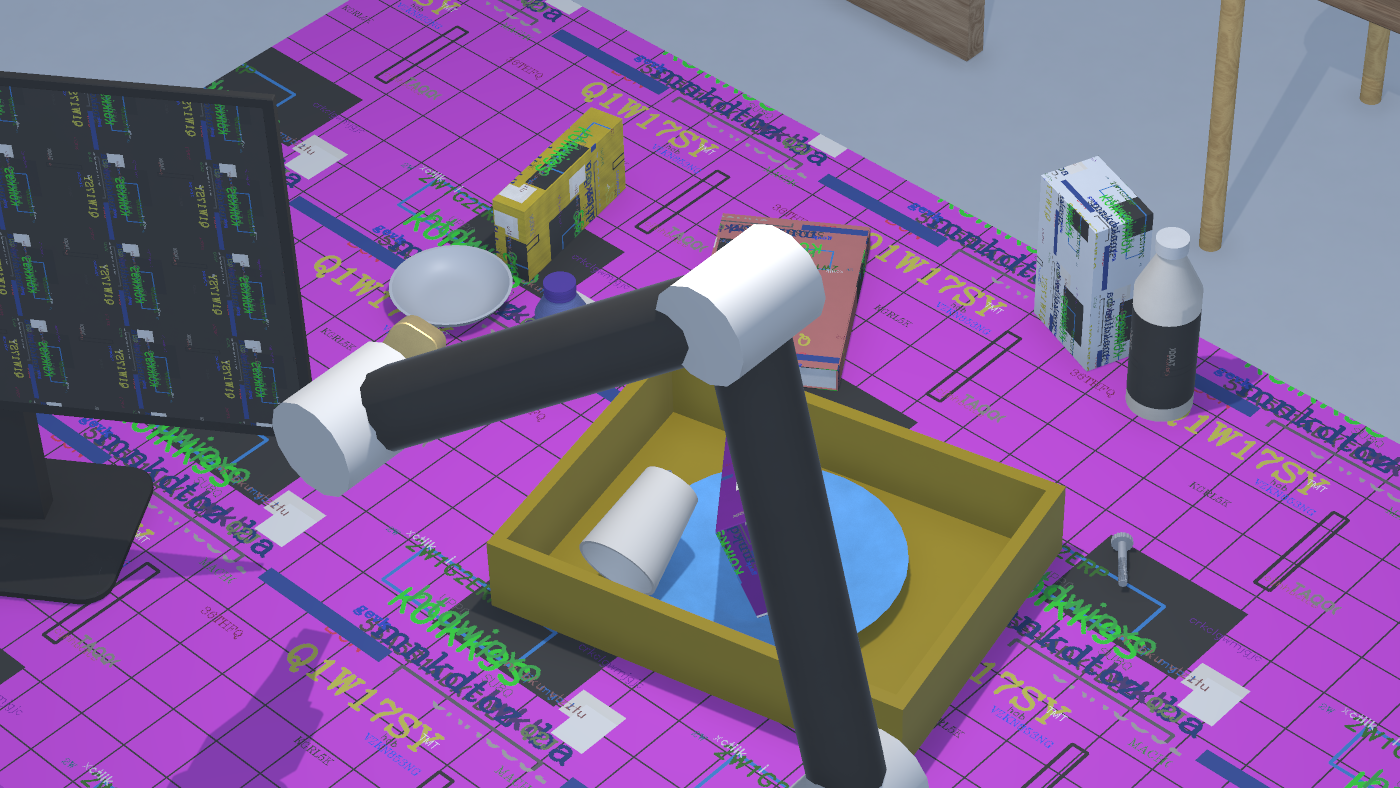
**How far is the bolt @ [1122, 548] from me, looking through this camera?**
3.06 m

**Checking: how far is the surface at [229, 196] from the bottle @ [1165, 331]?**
0.85 m

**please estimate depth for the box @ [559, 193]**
3.36 m

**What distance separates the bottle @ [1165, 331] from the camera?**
3.13 m

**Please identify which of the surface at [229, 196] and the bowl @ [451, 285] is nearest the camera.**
The surface at [229, 196]

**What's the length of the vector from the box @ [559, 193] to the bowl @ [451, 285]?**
0.14 m

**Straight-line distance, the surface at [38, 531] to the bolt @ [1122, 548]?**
0.95 m

